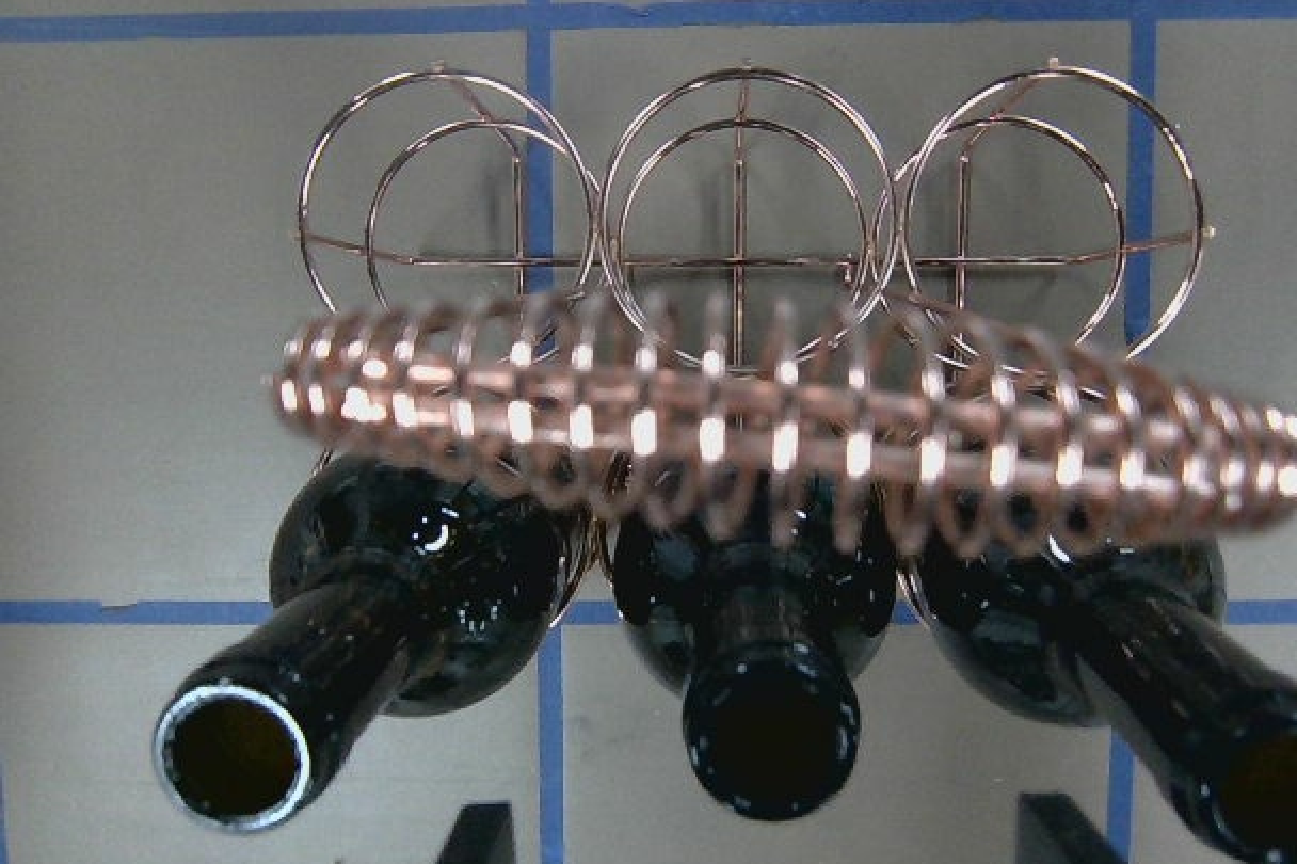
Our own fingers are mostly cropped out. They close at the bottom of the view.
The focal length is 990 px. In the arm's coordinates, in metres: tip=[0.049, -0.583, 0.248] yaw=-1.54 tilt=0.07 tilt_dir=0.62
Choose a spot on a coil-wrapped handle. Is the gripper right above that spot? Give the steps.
Coil-wrapped handle: pixel (790, 414)
Spot straight below the gripper: (741, 587)
Gap right in the image ≈ 0.006 m
Gap up in the image ≈ 0.068 m
Image right, in the arm's axes = (cos(yaw), sin(yaw)) = (cos(-1.54), sin(-1.54)) = (0.031, -1.000)
Image up, in the arm's axes = (-sin(yaw), cos(yaw)) = (1.000, 0.031)
Move = gap right × image right + gap up × image up = 0.006 × (0.031, -1.000) + 0.068 × (1.000, 0.031) = (0.068, -0.004) m
Target = tip + move = (0.049, -0.583) + (0.068, -0.004) = (0.117, -0.587) m
Distance to move = √(0.068² + (-0.004)²) = 0.068 m
Lined up (within 0.02 m)? 0.068 ≥ 0.02, so no
